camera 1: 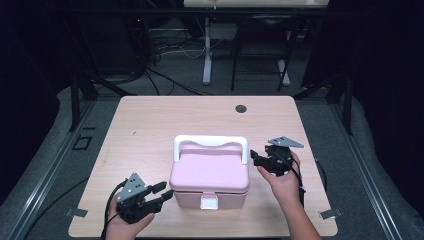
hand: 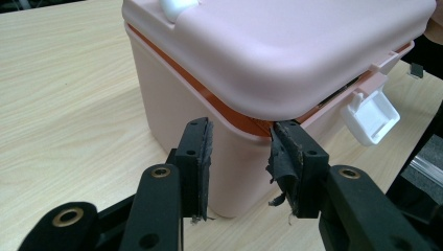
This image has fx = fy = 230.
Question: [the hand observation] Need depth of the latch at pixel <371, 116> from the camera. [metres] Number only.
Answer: 0.160

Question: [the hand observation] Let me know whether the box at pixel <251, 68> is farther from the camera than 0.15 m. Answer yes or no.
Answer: No.

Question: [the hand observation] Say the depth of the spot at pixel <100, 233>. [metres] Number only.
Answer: 0.061

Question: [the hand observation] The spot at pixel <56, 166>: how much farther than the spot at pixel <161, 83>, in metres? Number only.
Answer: 0.054

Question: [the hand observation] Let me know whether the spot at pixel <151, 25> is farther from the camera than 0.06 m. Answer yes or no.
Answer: Yes.

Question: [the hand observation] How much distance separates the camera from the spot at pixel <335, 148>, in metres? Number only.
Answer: 0.274

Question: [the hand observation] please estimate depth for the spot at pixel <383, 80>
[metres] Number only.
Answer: 0.154

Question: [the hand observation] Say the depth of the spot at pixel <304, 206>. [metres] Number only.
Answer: 0.079

